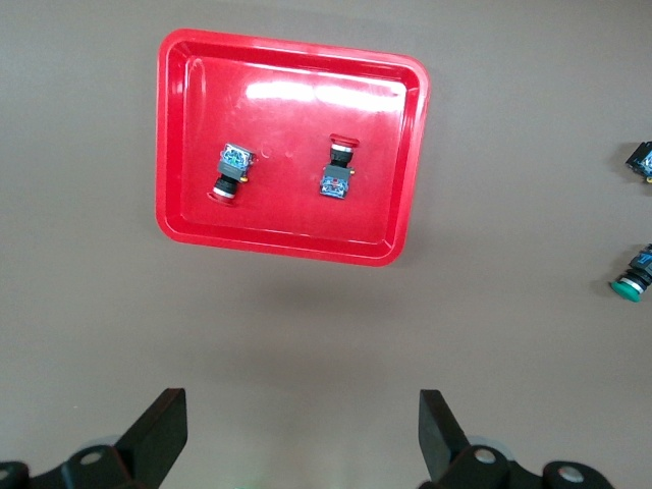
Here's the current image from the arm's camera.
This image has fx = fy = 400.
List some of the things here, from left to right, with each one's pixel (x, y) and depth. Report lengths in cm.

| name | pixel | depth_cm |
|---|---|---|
| red plastic tray | [281, 101] | 51.1 |
| small robot with red cap | [334, 182] | 50.2 |

